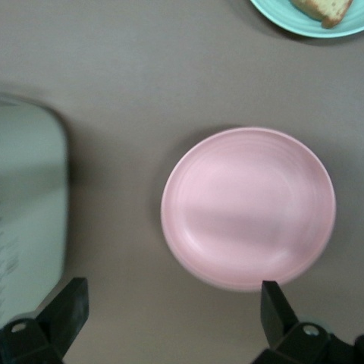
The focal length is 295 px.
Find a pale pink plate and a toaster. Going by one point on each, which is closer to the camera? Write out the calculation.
Pale pink plate: at (247, 208), depth ~ 36.0 cm
Toaster: at (5, 220), depth ~ 24.2 cm
Depths: 24.2 < 36.0
Closer: toaster
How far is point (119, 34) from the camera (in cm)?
32.0
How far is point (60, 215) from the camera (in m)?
0.343
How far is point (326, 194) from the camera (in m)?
0.338
